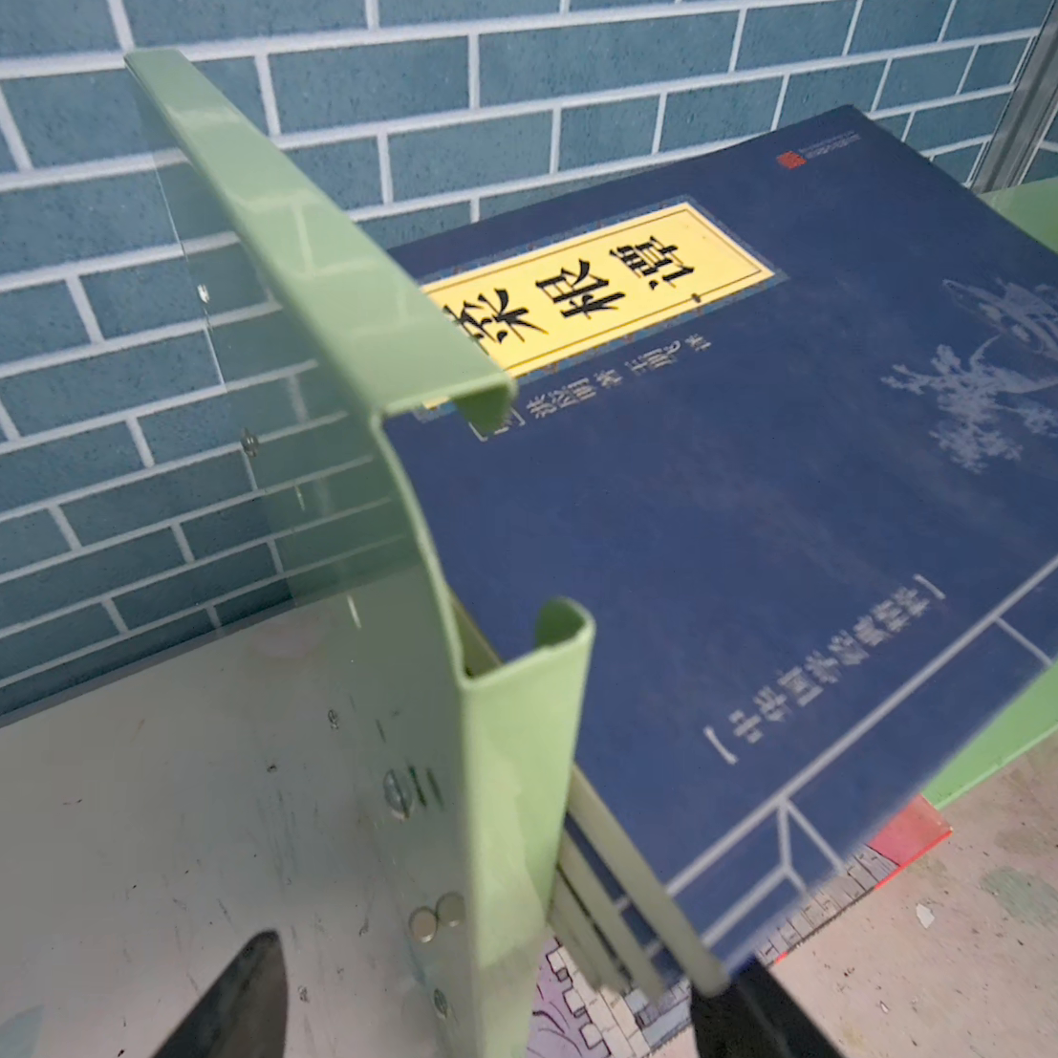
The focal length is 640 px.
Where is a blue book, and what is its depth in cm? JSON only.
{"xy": [857, 447], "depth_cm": 12.3}
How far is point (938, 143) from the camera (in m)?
0.64
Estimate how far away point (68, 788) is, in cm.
42.6
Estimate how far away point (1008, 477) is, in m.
0.12
